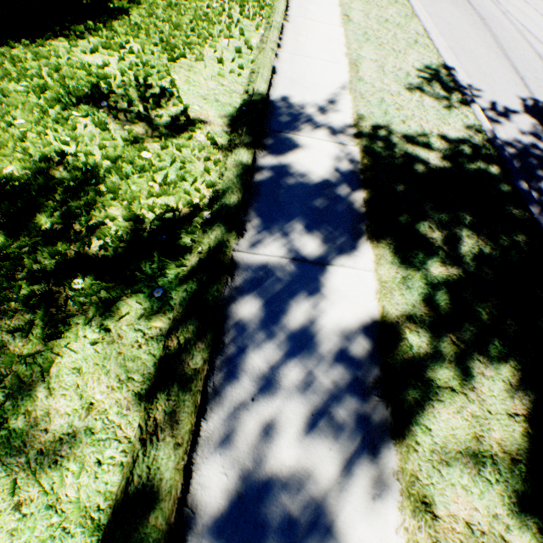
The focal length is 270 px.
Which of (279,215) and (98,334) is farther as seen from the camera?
(279,215)

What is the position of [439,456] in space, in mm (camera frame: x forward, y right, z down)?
(1601, 988, 1093)

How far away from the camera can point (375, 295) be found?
2.14 metres

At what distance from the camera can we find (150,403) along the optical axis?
161 cm

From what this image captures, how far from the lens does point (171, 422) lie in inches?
59.2

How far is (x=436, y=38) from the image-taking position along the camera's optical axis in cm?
623

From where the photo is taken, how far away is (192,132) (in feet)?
10.1

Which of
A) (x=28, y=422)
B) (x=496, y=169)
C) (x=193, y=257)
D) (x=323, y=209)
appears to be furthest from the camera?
(x=496, y=169)

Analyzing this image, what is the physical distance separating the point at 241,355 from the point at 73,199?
200 cm

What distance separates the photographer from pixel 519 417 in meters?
1.79

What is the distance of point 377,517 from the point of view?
1.42 metres

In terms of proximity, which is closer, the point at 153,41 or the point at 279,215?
the point at 279,215

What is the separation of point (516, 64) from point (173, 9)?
286 inches

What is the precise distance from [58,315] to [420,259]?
2.84 meters

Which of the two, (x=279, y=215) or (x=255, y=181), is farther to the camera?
(x=255, y=181)

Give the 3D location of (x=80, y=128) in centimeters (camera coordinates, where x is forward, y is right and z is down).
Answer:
(286, -201, -150)

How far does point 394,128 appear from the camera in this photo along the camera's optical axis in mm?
3559

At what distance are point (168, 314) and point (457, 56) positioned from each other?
778cm

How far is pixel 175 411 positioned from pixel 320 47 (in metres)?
5.77

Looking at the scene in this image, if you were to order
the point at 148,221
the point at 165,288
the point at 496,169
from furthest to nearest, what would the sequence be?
1. the point at 496,169
2. the point at 148,221
3. the point at 165,288

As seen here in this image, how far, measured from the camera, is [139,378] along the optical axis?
66.6 inches

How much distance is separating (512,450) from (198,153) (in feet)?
11.5

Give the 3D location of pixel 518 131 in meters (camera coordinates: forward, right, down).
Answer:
(4.27, 3.89, -2.20)
